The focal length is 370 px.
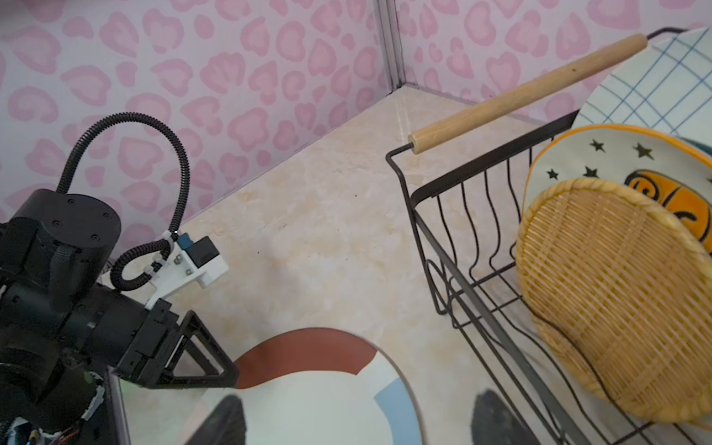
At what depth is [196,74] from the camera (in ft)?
2.182

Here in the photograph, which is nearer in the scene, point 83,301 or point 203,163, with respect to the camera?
point 83,301

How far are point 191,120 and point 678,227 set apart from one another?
0.712 meters

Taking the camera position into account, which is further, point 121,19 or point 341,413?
point 121,19

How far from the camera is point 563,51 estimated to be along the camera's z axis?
0.562 m

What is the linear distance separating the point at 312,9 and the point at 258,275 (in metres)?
0.516

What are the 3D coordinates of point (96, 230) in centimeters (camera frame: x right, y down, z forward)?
(-21.2, 0.5, 30.4)

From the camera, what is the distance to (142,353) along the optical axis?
1.072ft

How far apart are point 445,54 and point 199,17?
18.72 inches

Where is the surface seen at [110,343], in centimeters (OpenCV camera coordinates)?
(-20.9, 9.5, 32.1)

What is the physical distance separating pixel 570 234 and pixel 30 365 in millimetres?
501

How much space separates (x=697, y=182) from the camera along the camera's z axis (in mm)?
220

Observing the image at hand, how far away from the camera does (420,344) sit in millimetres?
407

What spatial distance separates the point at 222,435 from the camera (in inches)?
3.22

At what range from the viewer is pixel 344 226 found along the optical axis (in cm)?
56.7

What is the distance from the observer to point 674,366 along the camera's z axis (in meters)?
0.262

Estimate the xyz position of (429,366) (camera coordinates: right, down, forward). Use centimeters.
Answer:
(7.5, 13.7, 38.8)

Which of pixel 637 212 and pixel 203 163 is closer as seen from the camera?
pixel 637 212

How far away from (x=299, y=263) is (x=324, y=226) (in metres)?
0.070

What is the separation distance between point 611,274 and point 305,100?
66.7 cm

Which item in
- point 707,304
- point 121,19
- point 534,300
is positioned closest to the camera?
point 707,304

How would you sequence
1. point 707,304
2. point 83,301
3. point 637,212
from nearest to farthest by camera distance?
point 707,304, point 637,212, point 83,301

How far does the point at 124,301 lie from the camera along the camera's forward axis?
1.109ft
